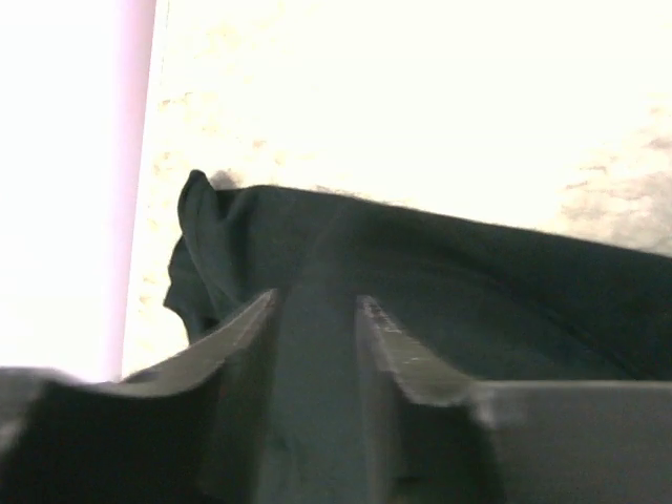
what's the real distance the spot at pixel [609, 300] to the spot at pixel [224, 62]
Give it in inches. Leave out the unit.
9
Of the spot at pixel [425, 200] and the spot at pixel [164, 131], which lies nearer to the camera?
spot at pixel [425, 200]
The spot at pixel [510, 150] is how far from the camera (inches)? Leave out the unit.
7
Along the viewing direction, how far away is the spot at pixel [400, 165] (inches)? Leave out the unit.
8
